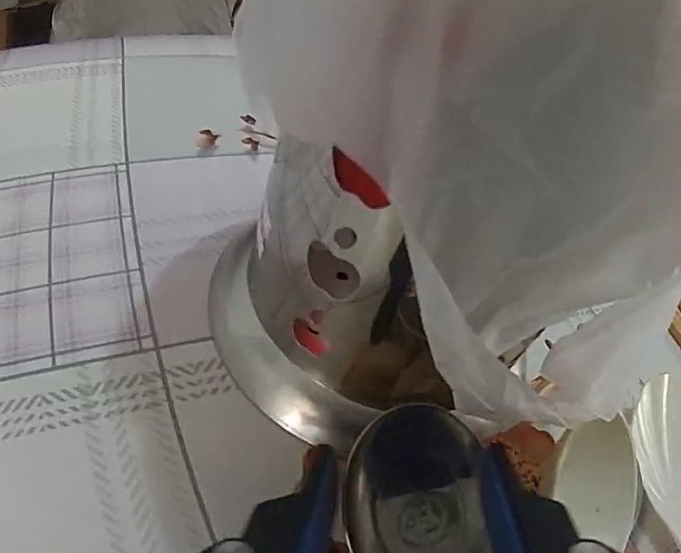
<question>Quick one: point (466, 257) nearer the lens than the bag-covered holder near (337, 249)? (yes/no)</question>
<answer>yes</answer>
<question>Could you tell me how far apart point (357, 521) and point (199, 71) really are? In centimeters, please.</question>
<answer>26</answer>
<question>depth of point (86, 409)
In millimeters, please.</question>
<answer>128</answer>
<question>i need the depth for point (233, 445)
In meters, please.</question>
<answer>0.13</answer>
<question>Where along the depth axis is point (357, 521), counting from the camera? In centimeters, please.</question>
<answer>10</answer>
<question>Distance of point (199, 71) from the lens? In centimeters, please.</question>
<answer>27</answer>
